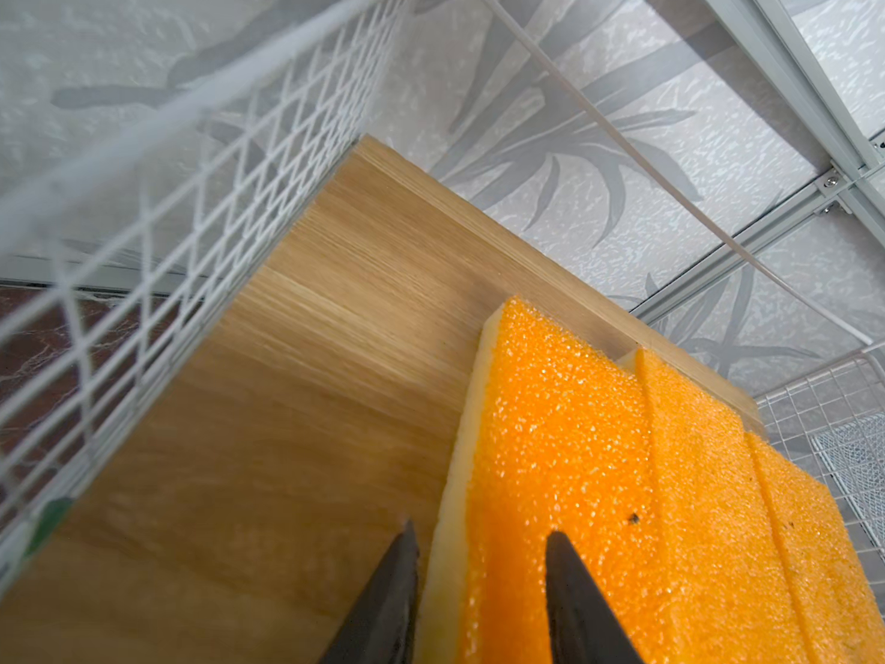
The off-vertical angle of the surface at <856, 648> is 88 deg.
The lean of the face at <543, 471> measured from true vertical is 88 deg.
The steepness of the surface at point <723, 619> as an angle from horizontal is 1 deg.
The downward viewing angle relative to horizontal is 47 deg.
